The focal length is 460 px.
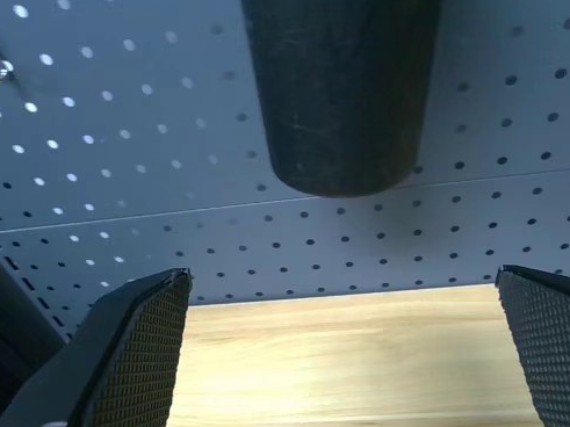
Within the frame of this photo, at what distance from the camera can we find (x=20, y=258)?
40.5cm

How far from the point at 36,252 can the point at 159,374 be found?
14.47 inches

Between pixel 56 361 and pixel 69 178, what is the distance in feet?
0.98

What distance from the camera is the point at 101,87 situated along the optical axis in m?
0.29

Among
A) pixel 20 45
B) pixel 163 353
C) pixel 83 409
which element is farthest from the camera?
pixel 20 45

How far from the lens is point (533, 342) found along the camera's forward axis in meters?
0.09

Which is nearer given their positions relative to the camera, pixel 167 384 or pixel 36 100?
pixel 167 384

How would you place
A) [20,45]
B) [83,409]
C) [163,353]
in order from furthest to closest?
[20,45], [163,353], [83,409]

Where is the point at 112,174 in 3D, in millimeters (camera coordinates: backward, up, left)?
(-331, 27, 122)

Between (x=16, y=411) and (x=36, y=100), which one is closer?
(x=16, y=411)

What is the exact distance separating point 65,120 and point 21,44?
0.161 ft

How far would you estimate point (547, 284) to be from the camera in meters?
0.08

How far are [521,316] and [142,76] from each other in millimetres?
252

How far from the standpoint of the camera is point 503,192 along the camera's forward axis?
0.31 metres

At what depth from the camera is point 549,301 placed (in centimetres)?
8.3

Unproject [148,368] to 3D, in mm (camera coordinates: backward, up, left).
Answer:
(-77, -26, 23)

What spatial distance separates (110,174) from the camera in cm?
33.1

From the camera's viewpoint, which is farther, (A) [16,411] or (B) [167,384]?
(B) [167,384]

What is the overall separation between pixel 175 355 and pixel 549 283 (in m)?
0.07

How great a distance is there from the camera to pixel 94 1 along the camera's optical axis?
0.834 ft

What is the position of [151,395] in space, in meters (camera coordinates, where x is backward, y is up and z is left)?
(-0.078, -0.031, 0.023)

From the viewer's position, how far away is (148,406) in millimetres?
76
